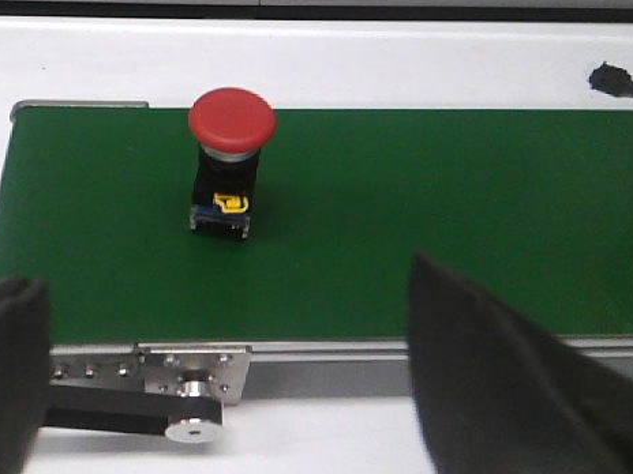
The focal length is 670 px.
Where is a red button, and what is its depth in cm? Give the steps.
Position in the image: (231, 120)
Opposite edges: (191, 110), (273, 131)
Span in pixels = √((273 − 191)² + (131 − 110)²) = 85 px
True span ≈ 3.7 cm
Depth = focal length × true span ÷ span in pixels = 670 × 3.7 ÷ 85 = 29.2 cm
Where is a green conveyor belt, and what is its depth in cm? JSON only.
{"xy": [531, 199], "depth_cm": 37.1}
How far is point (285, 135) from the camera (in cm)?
39.0
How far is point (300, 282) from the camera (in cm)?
32.8
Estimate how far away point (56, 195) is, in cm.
35.4
